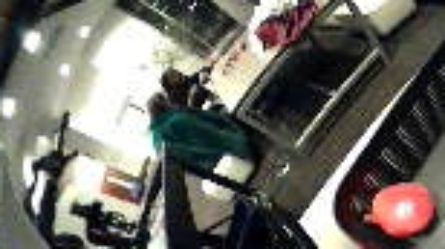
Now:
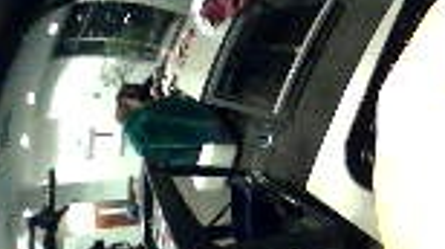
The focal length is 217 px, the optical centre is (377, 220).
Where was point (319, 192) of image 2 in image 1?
[310, 230]
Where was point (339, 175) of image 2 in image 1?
[328, 218]
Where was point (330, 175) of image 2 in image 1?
[321, 216]
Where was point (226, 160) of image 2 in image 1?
[241, 176]
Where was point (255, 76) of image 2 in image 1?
[288, 107]
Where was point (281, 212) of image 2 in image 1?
[274, 239]
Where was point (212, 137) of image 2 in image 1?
[234, 150]
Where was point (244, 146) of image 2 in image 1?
[260, 168]
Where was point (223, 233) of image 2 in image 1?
[215, 243]
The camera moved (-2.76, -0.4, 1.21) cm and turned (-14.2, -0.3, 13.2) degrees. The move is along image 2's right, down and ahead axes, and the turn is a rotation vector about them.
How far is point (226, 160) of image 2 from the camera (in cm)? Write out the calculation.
In image 1: (241, 176)
Lens distortion: too large to triangulate
Depth ≈ 159.3 cm
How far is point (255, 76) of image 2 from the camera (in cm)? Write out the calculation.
In image 1: (288, 107)
Lens distortion: too large to triangulate
Depth ≈ 152.1 cm
